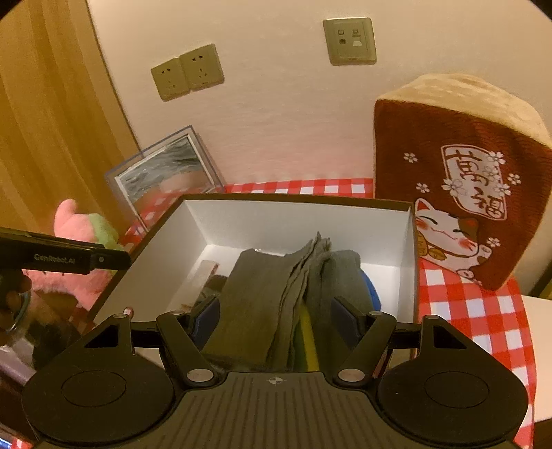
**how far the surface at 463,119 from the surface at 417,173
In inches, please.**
They're about 3.7 inches apart.

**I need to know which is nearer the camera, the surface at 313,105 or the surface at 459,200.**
It's the surface at 459,200.

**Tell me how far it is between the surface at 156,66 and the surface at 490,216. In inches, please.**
I get 25.6 inches.

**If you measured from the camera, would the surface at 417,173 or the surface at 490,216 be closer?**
Pretty sure it's the surface at 490,216.

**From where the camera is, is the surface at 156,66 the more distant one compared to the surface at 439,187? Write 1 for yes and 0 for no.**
1

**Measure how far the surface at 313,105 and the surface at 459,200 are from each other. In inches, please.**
approx 12.6 inches

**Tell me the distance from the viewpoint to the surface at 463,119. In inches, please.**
Approximately 7.2 inches.

